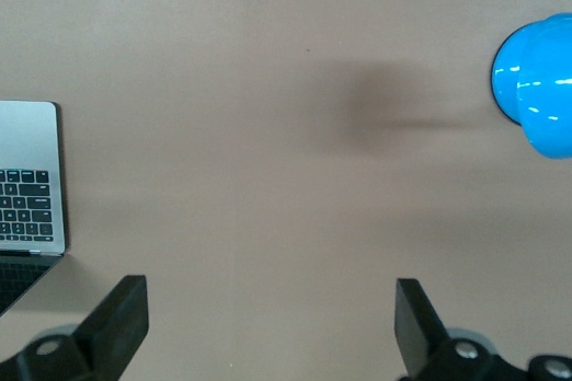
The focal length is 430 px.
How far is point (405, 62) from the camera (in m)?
0.553
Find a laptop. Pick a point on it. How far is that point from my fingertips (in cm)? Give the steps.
Where the fingertips would meet: at (275, 287), depth ≈ 16.4 cm
Laptop: at (7, 177), depth ≈ 56.3 cm
Forward = object depth - fingertip depth = 56.3 - 16.4 = 39.9 cm
Right of the fingertips ≈ -38.6 cm
Down from the fingertips ≈ 0.0 cm
Total distance = sqrt(forward^2 + right^2 + down^2) = sqrt(39.9^2 + (-38.6)^2 + 0.0^2) = 55.5 cm
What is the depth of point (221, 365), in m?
0.618
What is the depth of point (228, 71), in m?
0.552
